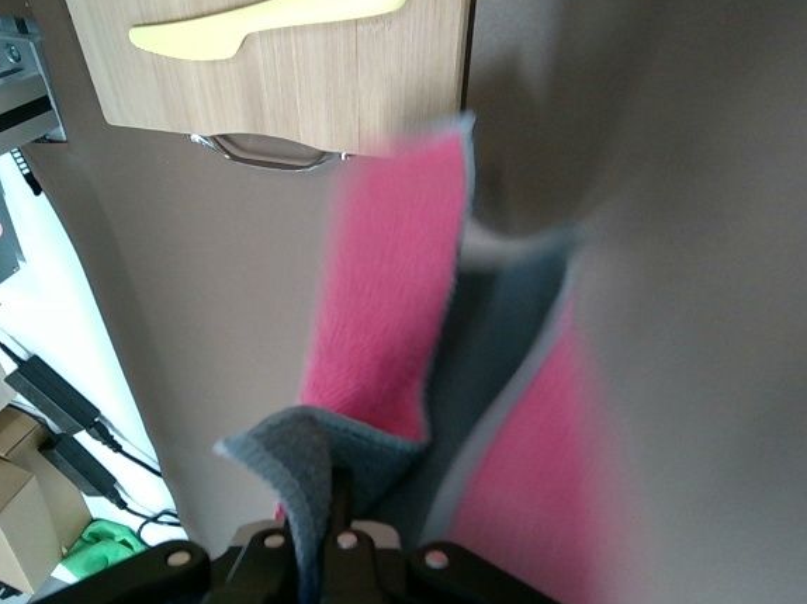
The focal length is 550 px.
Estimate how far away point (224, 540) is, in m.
0.767
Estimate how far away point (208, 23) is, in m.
0.295
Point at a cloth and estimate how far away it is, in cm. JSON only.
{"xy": [108, 542], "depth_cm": 89.6}
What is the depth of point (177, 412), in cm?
59.3
